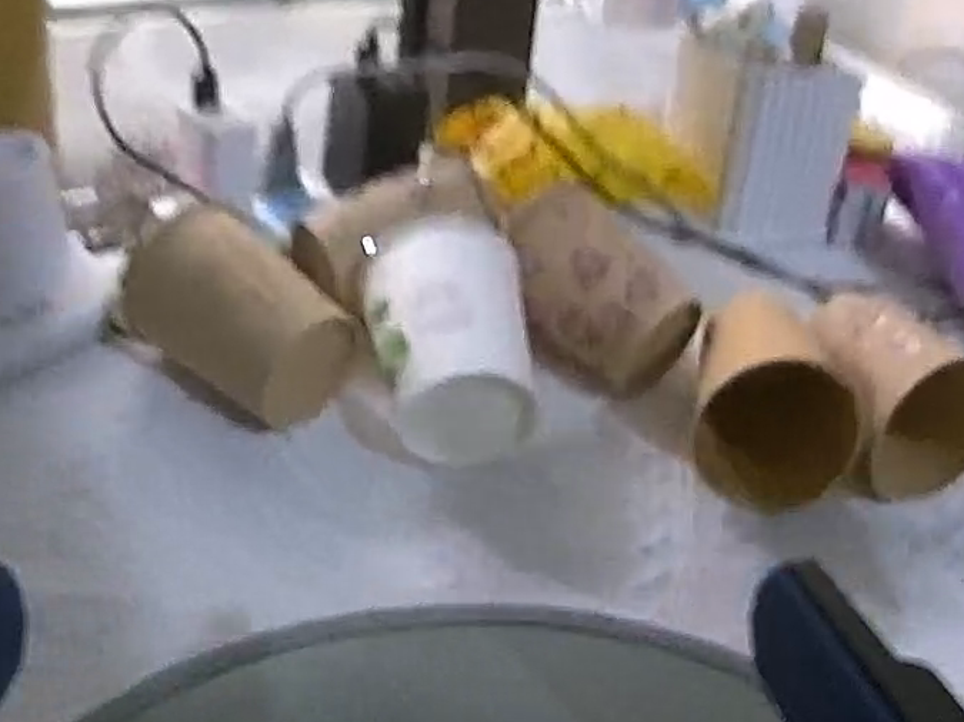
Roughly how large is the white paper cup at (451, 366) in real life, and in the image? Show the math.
Physical size ≈ 10.3 cm
Edges: (432, 218), (465, 465)
Size in the image = √((465 − 432)² + (465 − 218)²) = 249 px
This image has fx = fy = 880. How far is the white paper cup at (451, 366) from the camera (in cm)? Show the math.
Distance = focal length × physical size ÷ size in the image = 880 × 10.3 ÷ 249 = 36.4 cm
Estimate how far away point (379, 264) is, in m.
0.365
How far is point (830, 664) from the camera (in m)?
0.087
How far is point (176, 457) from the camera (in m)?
0.331
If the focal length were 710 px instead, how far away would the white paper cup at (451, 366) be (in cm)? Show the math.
Distance = focal length × physical size ÷ size in the image = 710 × 10.3 ÷ 249 = 29.4 cm
